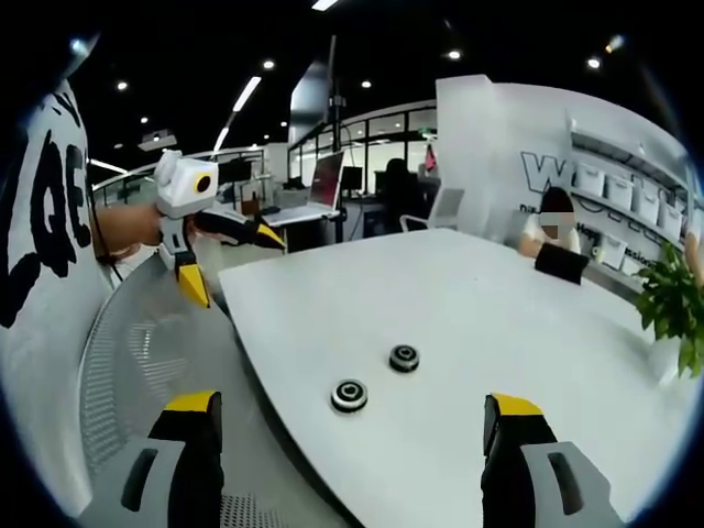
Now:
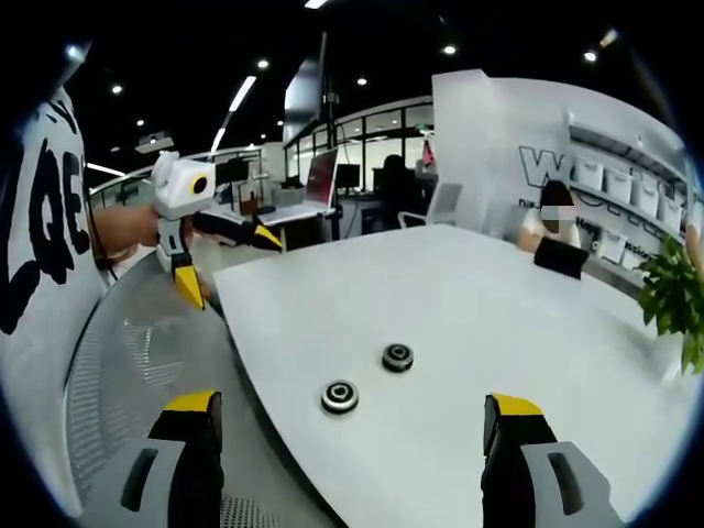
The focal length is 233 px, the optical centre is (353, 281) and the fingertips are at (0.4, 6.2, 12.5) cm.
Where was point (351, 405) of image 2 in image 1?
[361, 404]
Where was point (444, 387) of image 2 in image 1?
[448, 388]
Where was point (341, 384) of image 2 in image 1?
[351, 383]
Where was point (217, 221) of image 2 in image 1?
[219, 220]
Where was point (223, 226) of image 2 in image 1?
[226, 225]
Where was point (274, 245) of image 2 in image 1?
[277, 244]
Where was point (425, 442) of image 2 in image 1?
[430, 441]
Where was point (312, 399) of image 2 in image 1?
[322, 398]
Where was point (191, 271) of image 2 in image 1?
[196, 269]
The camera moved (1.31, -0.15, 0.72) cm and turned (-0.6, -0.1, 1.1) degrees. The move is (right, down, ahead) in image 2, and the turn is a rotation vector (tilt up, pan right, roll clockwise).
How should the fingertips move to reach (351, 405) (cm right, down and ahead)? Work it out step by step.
Same point in image 1: (361, 404)
Lens distortion: small
Corrected for the turn = (361, 404) rotated by (0.6, 0.1, -1.1) degrees = (364, 401)
Parallax in x = 364 - 351 = 13 px
Pixels from centre = 364 - 353 = 11 px
Depth = (focal length × move right - pixels from centre × move ahead) / parallax = (233 × 1.31 - 11 × 0.72) / 13 = (305.23 - 7.92) / 13 = 297.31 / 13 = 22.9 cm
Right of the camera ≈ -0.2 cm
Down from the camera ≈ 13.6 cm
From the fingertips = (right, down, depth) - fingertips = (-0.2, 13.6, 22.9) - (0.4, 6.2, 12.5) = (-0.6, 7.4, 10.4) cm
Is that point where the fingertips would close? no
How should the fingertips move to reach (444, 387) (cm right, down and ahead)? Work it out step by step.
Same point in image 1: (448, 388)
Lens distortion: too large to triangulate
Estimated depth ≈ 26.5 cm
Right of the camera ≈ 11.9 cm
Down from the camera ≈ 13.8 cm
From the fingertips = (right, down, depth) - fingertips = (11.9, 13.8, 26.5) - (0.4, 6.2, 12.5) = (11.5, 7.6, 14.0) cm
Is that point where the fingertips would close? no
